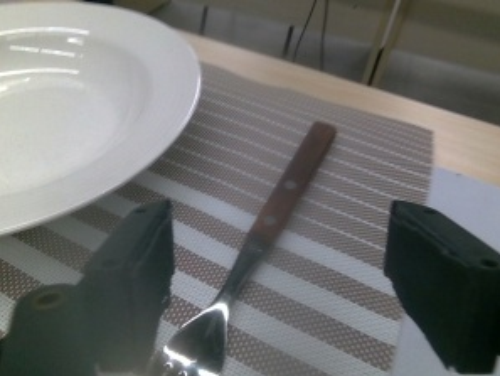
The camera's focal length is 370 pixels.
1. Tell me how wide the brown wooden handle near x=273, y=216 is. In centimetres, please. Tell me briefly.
1.5 cm wide.
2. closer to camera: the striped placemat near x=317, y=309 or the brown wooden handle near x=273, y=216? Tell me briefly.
Closer: the striped placemat
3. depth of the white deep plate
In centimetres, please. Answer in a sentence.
The depth is 24.0 cm.
